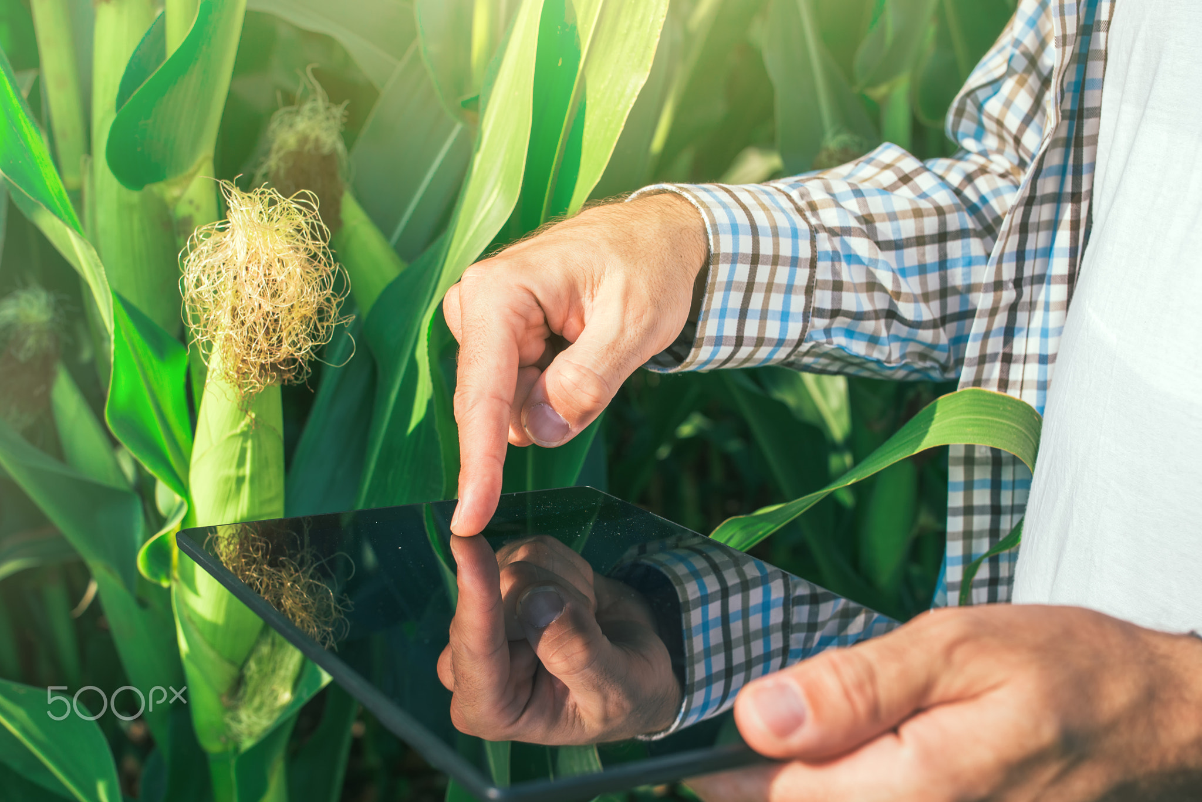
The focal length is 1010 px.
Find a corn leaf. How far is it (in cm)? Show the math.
Pixel: (908, 443)
Edges: (713, 537), (1028, 404)
Size in the image = √((1028 − 713)² + (537 − 404)²) = 342 px
Physical size ≈ 14.4 cm
Depth = focal length × physical size / size in the image = 1010 × 14.4 / 342 = 42.5 cm
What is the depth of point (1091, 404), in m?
0.39
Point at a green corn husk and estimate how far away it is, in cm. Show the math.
Pixel: (215, 500)
Edges: (205, 749), (237, 389)
Size in the image = √((237 − 205)² + (749 − 389)²) = 361 px
Physical size ≈ 15.8 cm
Depth = focal length × physical size / size in the image = 1010 × 15.8 / 361 = 44.2 cm
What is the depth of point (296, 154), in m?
0.47
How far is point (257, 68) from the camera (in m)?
0.49
